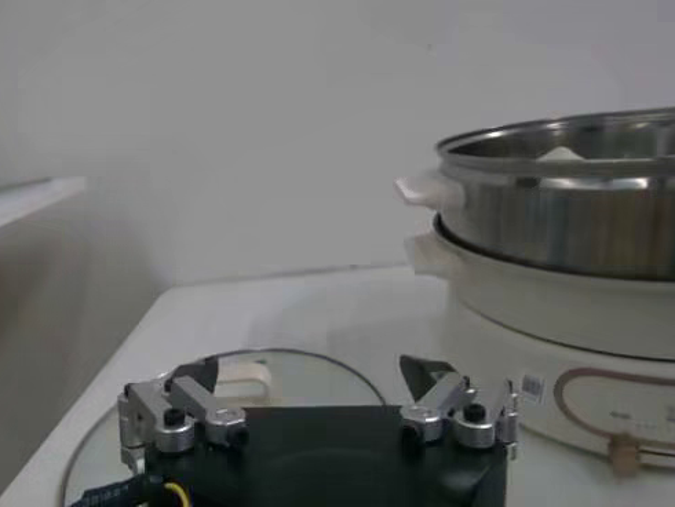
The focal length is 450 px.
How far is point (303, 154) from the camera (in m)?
0.689
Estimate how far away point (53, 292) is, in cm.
78.8
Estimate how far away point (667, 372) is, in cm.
27.9
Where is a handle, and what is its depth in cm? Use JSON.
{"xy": [430, 190], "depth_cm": 35.8}
